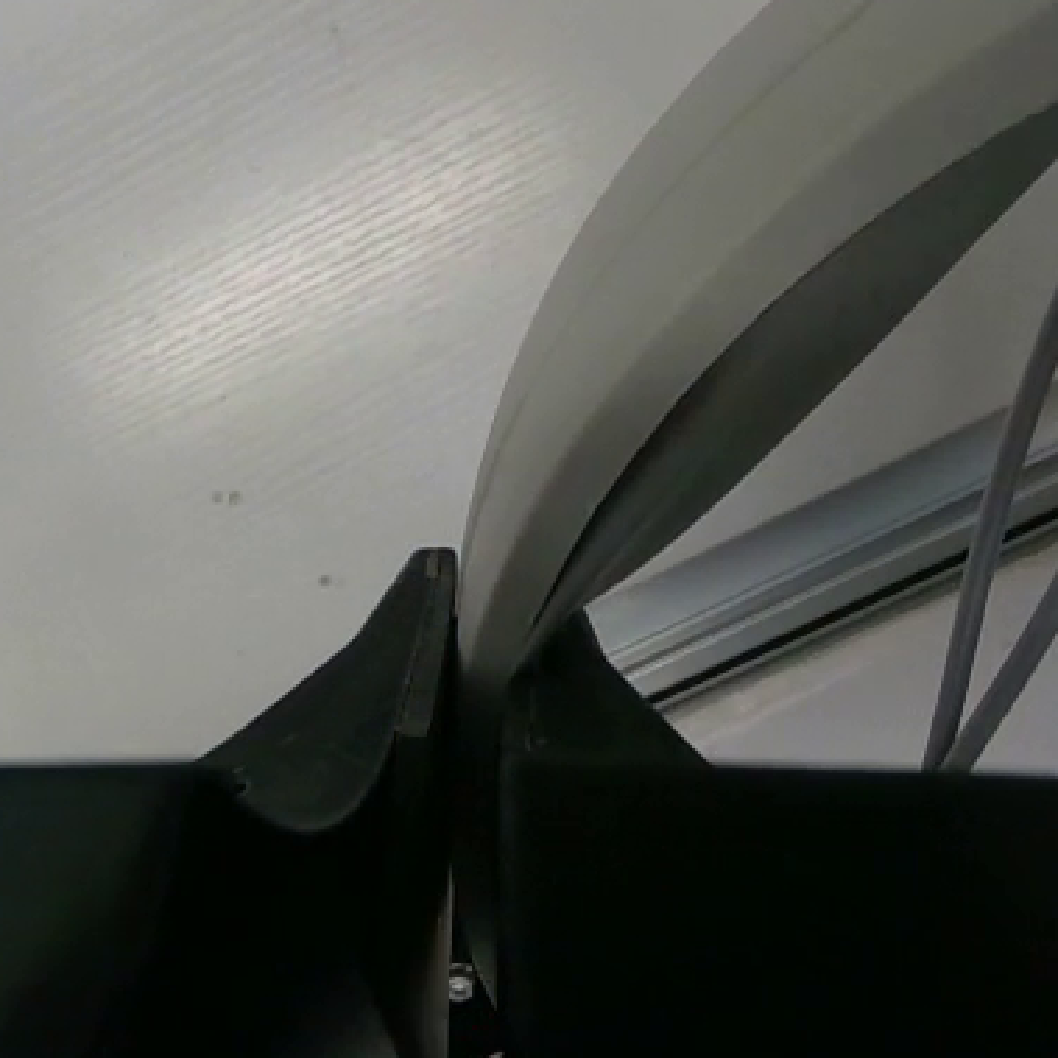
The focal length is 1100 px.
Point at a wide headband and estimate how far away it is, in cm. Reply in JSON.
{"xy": [819, 143], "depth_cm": 8.3}
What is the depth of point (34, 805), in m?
0.03
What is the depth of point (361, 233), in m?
0.32
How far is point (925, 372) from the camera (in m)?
0.32
